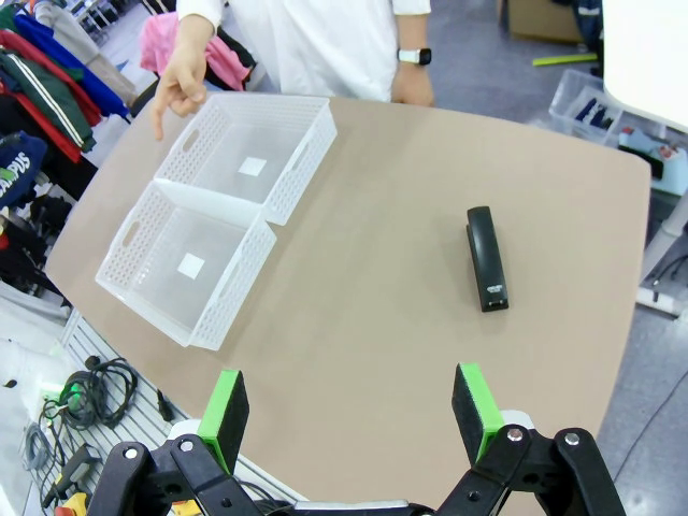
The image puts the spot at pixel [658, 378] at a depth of 1012 mm.
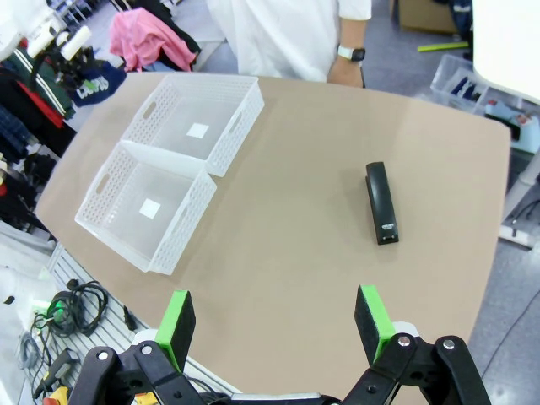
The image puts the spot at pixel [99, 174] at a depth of 627 mm.
